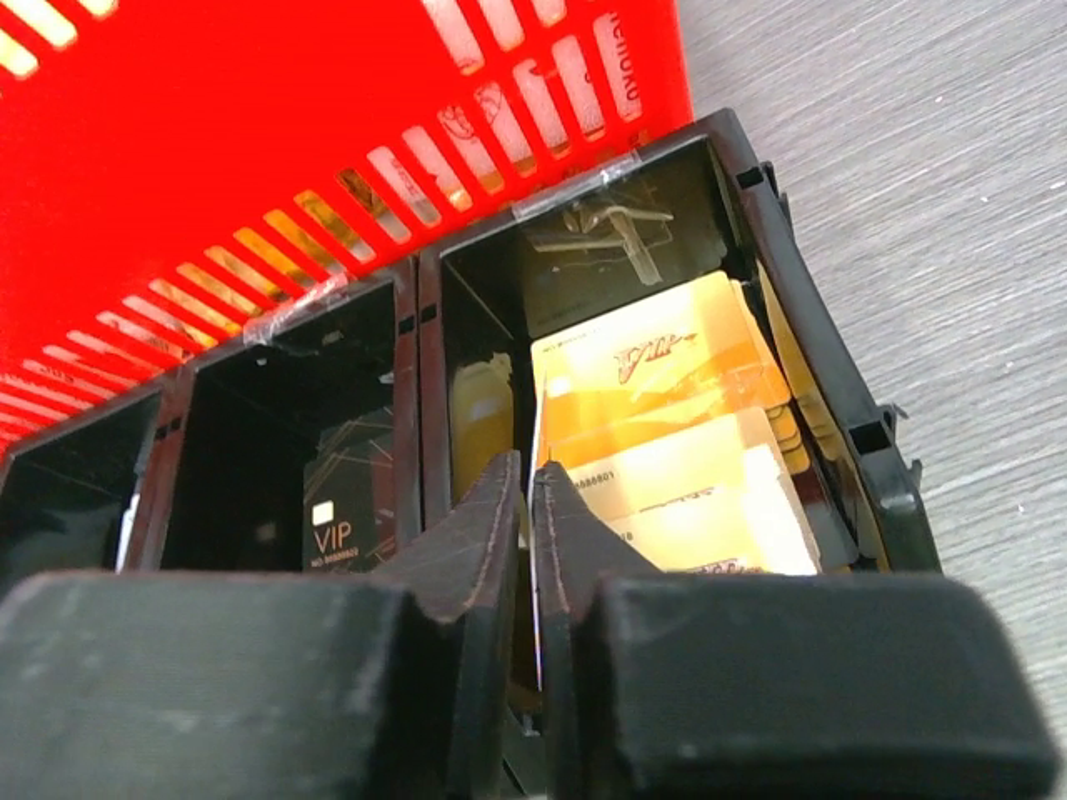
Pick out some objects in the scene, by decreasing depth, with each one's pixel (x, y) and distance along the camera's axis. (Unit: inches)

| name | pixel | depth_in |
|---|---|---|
| black plastic bin | [69, 494] | 12.8 |
| black plastic bin | [255, 417] | 11.4 |
| black VIP card | [349, 525] | 11.0 |
| black plastic bin | [512, 280] | 9.8 |
| yellow bottle | [482, 415] | 9.0 |
| red plastic basket | [174, 175] | 8.6 |

